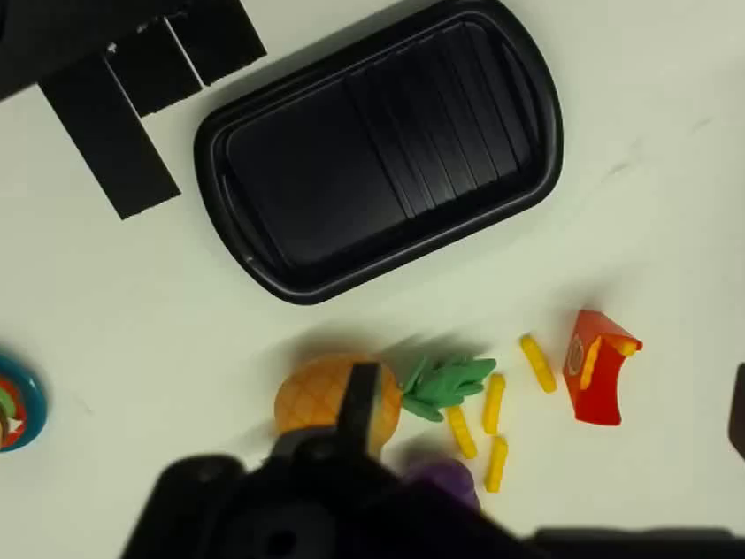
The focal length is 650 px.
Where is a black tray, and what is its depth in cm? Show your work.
Pixel: (386, 151)
Endpoints: (216, 230), (549, 74)
Size in the image = √((549 - 216)² + (230 - 74)²) = 368 px
True size ≈ 26.2 cm
Distance = focal length · true size / size in the image = 650 · 26.2 / 368 = 46.3 cm
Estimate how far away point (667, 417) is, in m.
0.586
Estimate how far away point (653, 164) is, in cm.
50.2
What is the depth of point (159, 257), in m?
0.502
